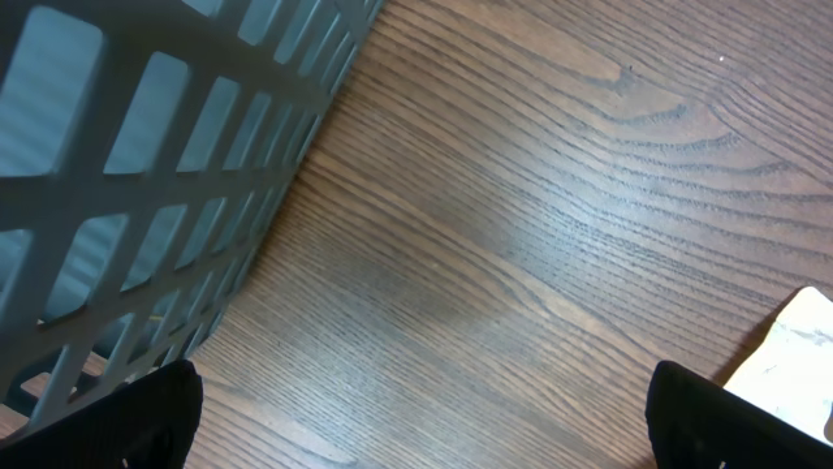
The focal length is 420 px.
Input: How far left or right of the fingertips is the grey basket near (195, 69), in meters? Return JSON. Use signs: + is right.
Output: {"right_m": -0.048}
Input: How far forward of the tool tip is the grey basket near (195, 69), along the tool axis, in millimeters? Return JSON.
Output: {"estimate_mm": 28}
